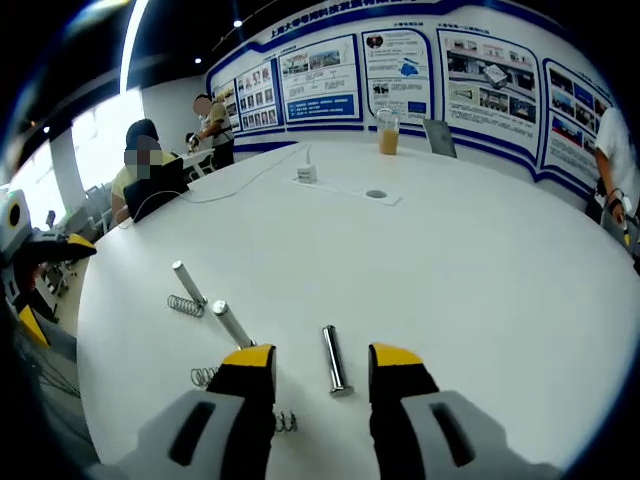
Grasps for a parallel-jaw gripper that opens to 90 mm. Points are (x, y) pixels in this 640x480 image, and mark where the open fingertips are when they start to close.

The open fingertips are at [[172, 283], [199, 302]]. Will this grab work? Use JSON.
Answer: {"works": true}

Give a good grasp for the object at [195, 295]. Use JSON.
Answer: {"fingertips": [[180, 303], [195, 272]]}

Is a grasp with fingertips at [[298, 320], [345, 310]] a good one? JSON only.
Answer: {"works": false, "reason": "misses"}

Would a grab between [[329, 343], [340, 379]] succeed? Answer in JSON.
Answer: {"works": false, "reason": "too_narrow"}

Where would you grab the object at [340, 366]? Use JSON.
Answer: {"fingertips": [[313, 365], [355, 355]]}

